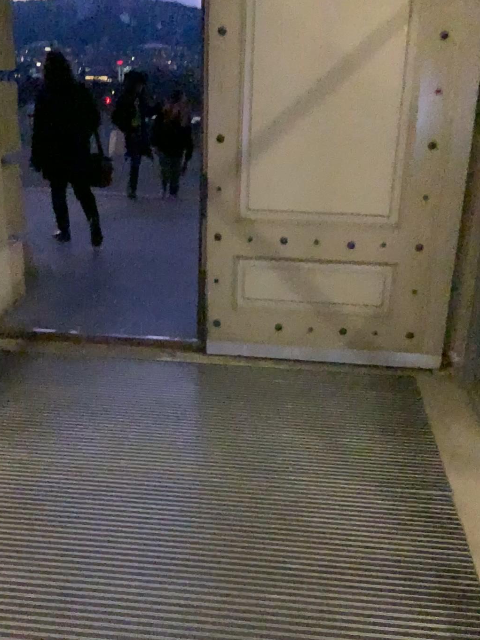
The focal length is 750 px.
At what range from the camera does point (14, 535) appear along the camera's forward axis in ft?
8.70

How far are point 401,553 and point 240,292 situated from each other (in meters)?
2.05

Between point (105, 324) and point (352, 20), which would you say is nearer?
point (352, 20)

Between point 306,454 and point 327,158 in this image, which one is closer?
point 306,454

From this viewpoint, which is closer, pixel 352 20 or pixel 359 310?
pixel 352 20

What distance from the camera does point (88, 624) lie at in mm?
2230

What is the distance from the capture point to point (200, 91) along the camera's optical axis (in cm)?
405

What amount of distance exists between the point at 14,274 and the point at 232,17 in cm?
219

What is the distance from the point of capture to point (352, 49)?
386 cm

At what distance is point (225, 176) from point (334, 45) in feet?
2.86

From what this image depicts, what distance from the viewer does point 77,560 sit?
8.30ft

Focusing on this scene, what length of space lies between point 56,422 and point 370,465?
57.9 inches

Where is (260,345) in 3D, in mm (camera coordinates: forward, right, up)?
(4396, 122, -149)

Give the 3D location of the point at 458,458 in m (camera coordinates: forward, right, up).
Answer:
(3.33, 0.97, -0.61)

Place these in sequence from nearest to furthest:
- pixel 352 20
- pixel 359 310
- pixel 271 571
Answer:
1. pixel 271 571
2. pixel 352 20
3. pixel 359 310

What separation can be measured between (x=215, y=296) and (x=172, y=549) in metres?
1.99

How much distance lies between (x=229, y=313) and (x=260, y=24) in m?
1.56

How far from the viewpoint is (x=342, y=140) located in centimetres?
400

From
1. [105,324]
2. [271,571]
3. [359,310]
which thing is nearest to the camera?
[271,571]

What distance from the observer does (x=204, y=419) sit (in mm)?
3619

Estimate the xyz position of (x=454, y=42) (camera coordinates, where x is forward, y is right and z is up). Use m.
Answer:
(3.79, 1.07, 1.38)

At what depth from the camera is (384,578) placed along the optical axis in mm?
2481

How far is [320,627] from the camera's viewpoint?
2.24 metres
